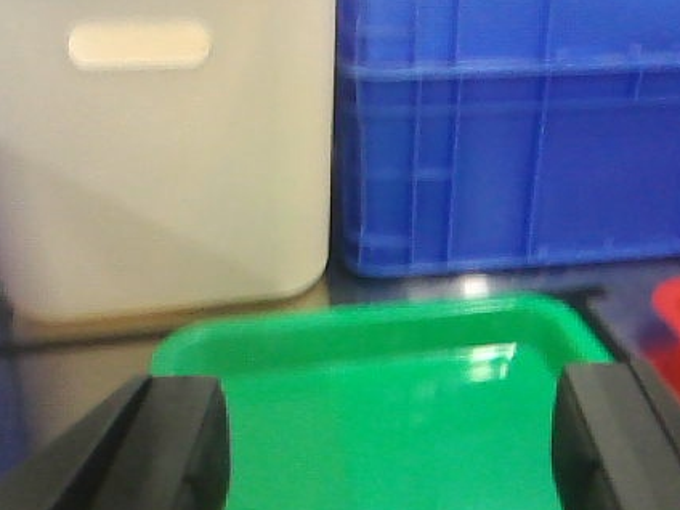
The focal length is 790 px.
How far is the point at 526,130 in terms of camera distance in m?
0.560

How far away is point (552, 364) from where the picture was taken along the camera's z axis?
492 mm

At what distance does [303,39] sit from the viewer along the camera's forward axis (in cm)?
47.9

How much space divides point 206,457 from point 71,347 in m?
0.455

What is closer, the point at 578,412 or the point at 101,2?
the point at 578,412

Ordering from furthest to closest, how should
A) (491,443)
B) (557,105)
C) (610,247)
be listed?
(610,247)
(557,105)
(491,443)

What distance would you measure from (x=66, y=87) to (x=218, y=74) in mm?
86

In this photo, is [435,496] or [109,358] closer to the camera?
[435,496]

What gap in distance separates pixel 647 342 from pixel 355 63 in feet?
0.886

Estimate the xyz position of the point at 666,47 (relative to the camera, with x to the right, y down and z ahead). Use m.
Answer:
(0.231, -0.147, 0.547)

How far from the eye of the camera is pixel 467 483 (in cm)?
41.6

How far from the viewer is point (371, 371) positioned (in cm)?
50.0

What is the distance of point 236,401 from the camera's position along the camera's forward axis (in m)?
0.476

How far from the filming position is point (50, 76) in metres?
0.459

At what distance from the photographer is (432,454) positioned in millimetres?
435

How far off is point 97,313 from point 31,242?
0.215ft

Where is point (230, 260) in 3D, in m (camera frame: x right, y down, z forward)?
(-0.074, 0.004, 0.544)

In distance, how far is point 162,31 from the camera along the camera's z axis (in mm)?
462

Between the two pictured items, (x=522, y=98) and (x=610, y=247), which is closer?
(x=522, y=98)

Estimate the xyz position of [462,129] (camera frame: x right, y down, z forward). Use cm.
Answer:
(8.6, -8.9, 55.2)

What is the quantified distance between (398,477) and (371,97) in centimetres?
24.9

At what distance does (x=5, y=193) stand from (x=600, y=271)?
42.2cm

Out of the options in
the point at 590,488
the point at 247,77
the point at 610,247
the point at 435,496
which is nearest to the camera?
the point at 590,488
